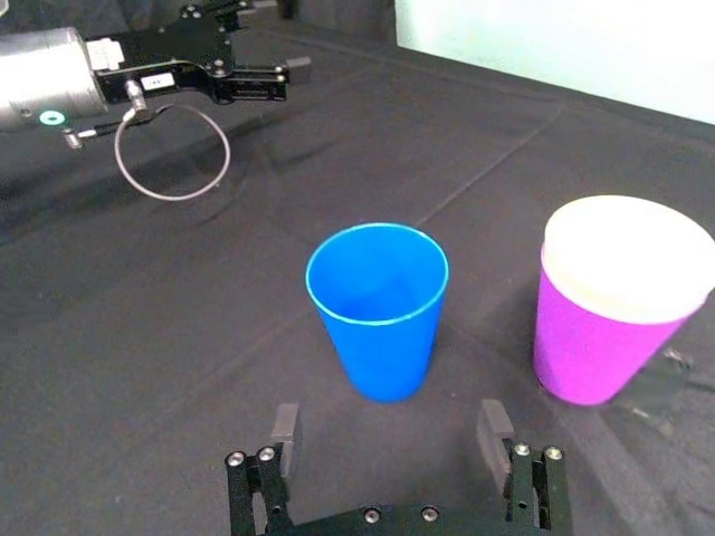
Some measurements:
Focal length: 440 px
From the viewpoint of this photo, the surface at (x=59, y=518) is 22 centimeters away.
From the viewpoint of this photo, the surface at (x=639, y=489) is 20 centimeters away.
From the viewpoint of this photo, the surface at (x=582, y=431) is 22 centimeters away.
From the viewpoint of this photo, the blue cup at (x=378, y=307) is 25 centimeters away.
From the viewpoint of this photo, the surface at (x=187, y=353) is 28 centimeters away.
From the viewpoint of this photo, the surface at (x=273, y=423) is 24 centimeters away.
Looking at the surface at (x=686, y=460) and the surface at (x=238, y=338), the one further back is the surface at (x=238, y=338).
